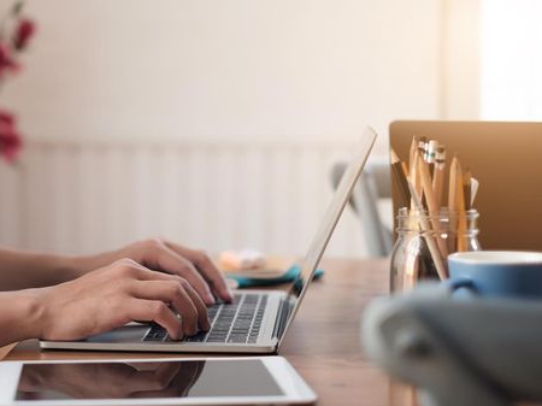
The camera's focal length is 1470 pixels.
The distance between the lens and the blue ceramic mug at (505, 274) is 1.14 m.
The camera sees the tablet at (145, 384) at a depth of 1.15 m.
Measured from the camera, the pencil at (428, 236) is 1.31 m away.
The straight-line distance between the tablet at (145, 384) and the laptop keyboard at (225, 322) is 0.28 m.
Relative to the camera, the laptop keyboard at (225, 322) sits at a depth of 1.42 m.
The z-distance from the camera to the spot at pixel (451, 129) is 1.46 m.
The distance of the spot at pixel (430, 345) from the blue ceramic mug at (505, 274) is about 0.35 m.
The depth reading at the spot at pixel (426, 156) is 1.33 m.
